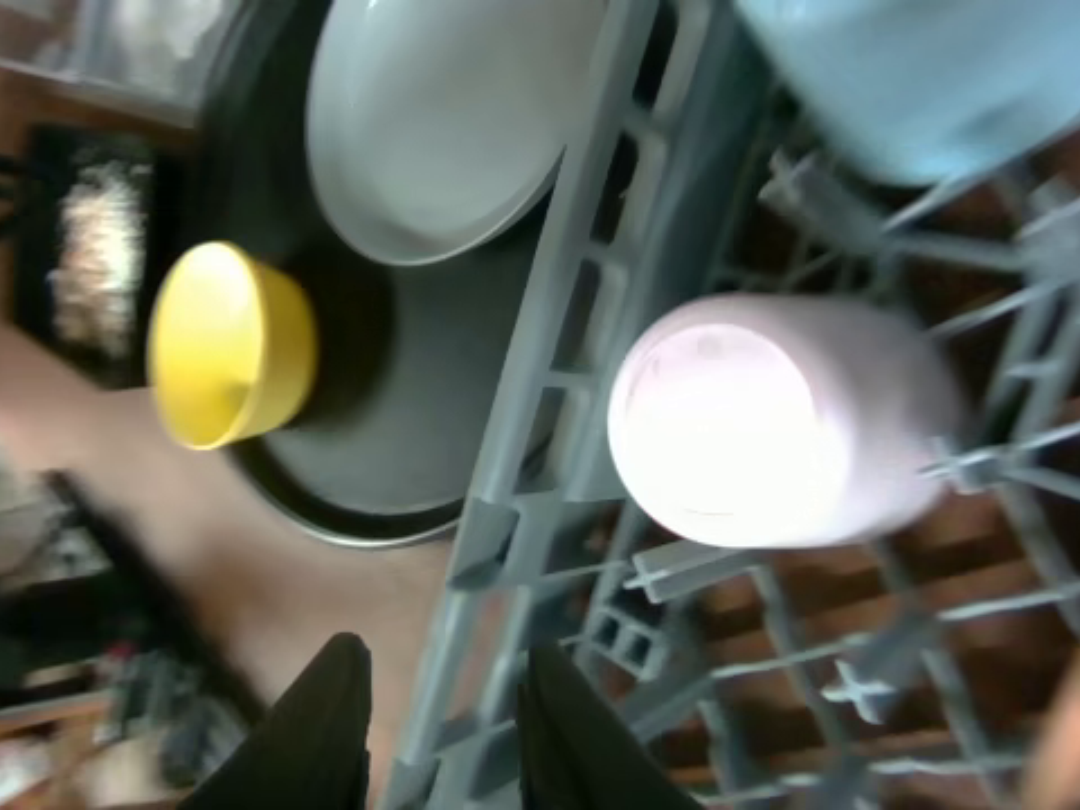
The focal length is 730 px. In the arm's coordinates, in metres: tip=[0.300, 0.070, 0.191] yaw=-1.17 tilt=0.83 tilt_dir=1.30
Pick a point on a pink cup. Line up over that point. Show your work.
Pink cup: at (772, 417)
Where the gripper would land: (736, 564)
Gap right in the picture ~ 0.013 m
Gap up in the picture ~ 0.036 m
Picture right, in the arm's axes = (cos(yaw), sin(yaw)) = (cos(-1.17), sin(-1.17)) = (0.390, -0.921)
Picture up, in the arm's axes = (-sin(yaw), cos(yaw)) = (0.921, 0.390)
Move = gap right * picture right + gap up * picture up = 0.013 * (0.390, -0.921) + 0.036 * (0.921, 0.390) = (0.038, 0.002) m
New position = tip + move = (0.300, 0.070) + (0.038, 0.002) = (0.338, 0.072) m
Length of the move = sqrt(0.038**2 + 0.002**2) = 0.038 m
Already lined up (within 0.02 m)? 0.038 >= 0.02, so no
